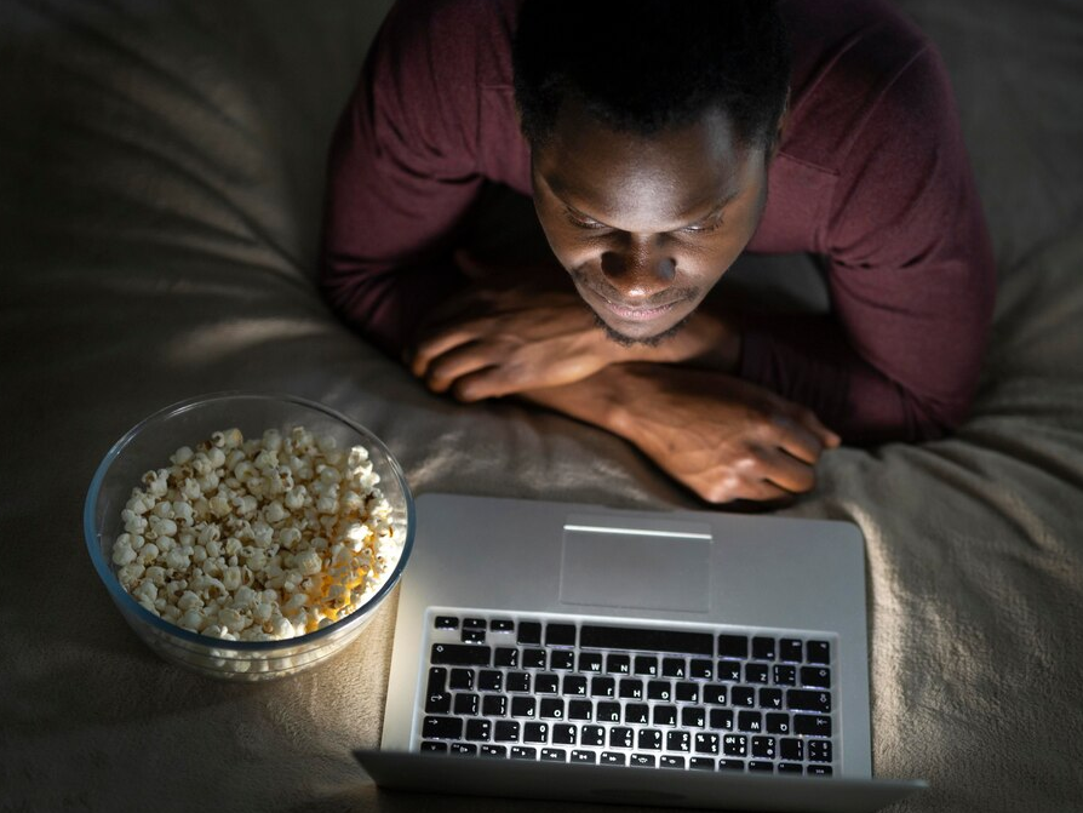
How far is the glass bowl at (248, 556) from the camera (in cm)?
108.5
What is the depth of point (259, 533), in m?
1.077
